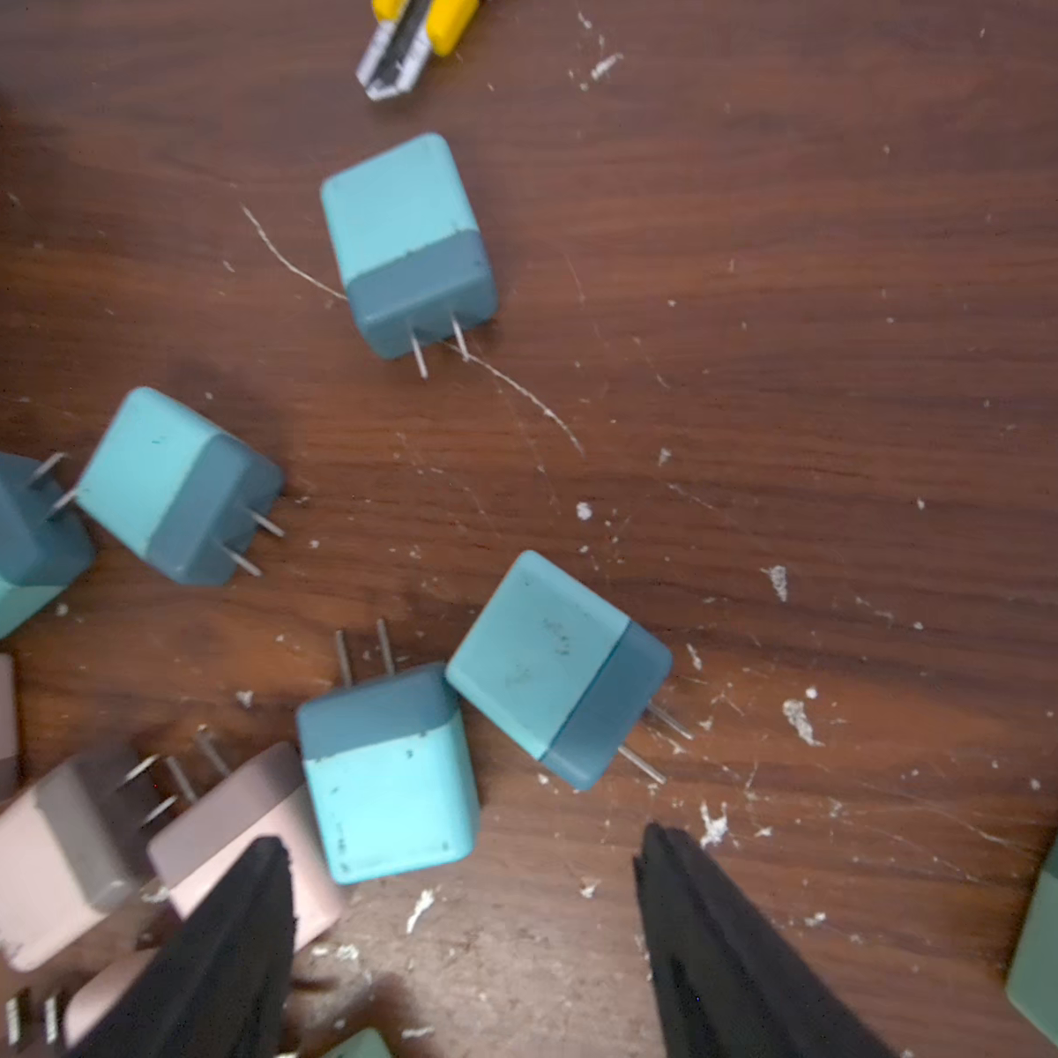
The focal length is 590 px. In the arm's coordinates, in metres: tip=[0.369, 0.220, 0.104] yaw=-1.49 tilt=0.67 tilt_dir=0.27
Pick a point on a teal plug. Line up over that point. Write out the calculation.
Teal plug: at (389, 788)
Going straight down, the gripper lands at: (494, 767)
Error right in the picture ≈ -0.026 m
Error up in the picture ≈ -0.001 m
Picture right, in the arm's axes = (cos(yaw), sin(yaw)) = (cos(-1.49), sin(-1.49)) = (0.081, -0.997)
Picture up, in the arm's axes = (-sin(yaw), cos(yaw)) = (0.997, 0.081)
Move = error right · picture right + error up · picture up = -0.026 · (0.081, -0.997) + (-0.001) · (0.997, 0.081) = (-0.003, 0.026) m
New position = tip + move = (0.369, 0.220) + (-0.003, 0.026) = (0.366, 0.246) m
Distance to move = √((-0.003)² + 0.026²) = 0.026 m
Lined up before the move (within 0.02 m)? 0.026 ≥ 0.02, so no
